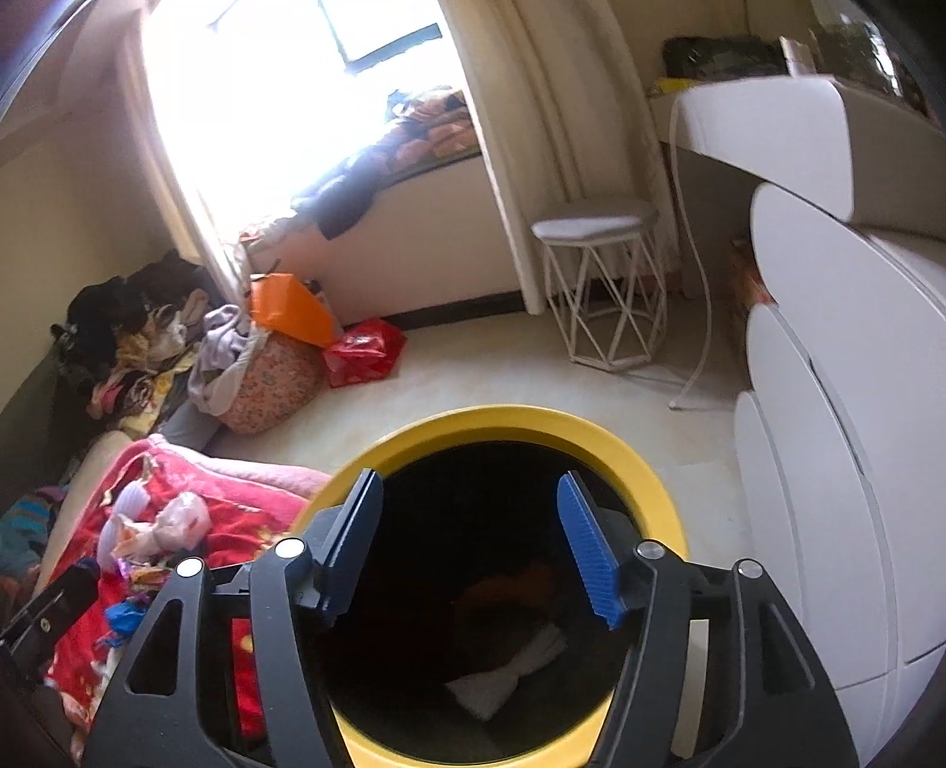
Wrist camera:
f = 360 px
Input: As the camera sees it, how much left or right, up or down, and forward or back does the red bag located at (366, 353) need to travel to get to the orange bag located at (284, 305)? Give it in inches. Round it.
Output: left by 14 inches / up by 8 inches / back by 3 inches
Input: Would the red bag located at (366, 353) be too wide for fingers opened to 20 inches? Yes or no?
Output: no
